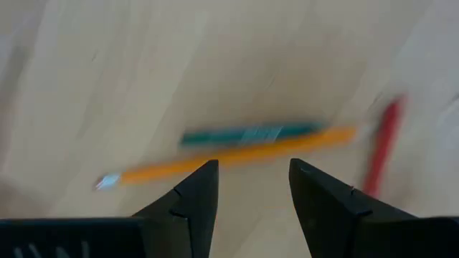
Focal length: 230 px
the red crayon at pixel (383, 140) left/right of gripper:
right
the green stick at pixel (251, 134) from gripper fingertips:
4.5 centimetres
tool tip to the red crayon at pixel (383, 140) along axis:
3.8 centimetres
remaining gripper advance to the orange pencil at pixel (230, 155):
4.5 centimetres
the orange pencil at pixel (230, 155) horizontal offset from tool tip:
left 1.1 centimetres
